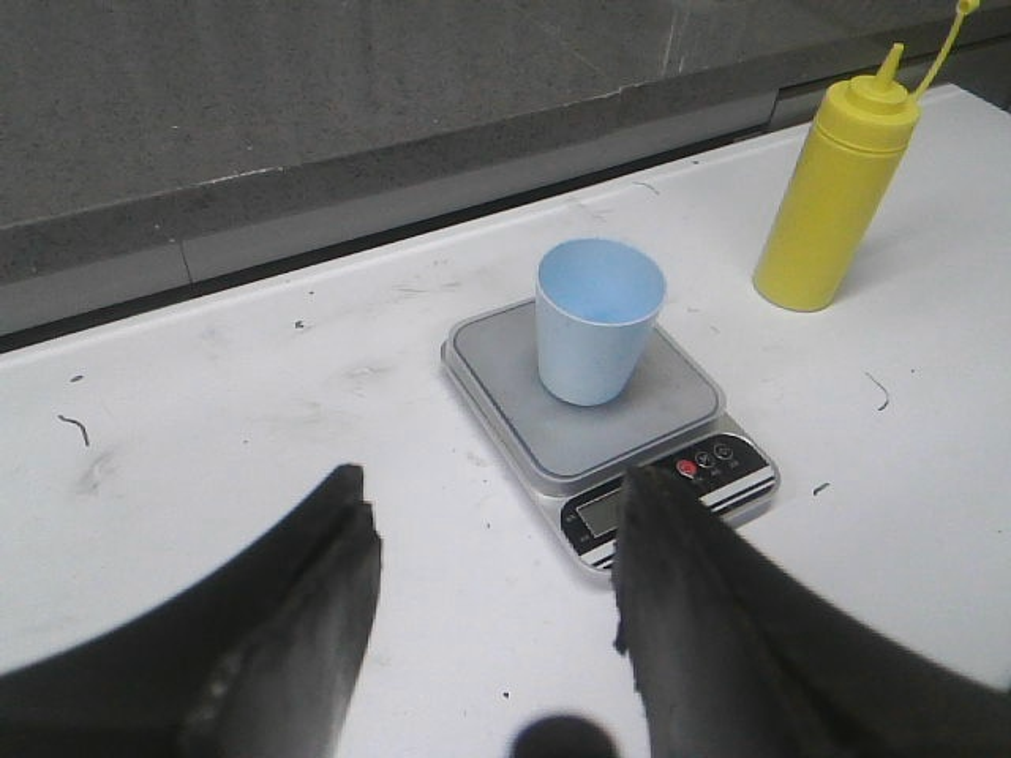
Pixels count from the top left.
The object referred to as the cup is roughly 98mm long.
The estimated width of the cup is 66mm.
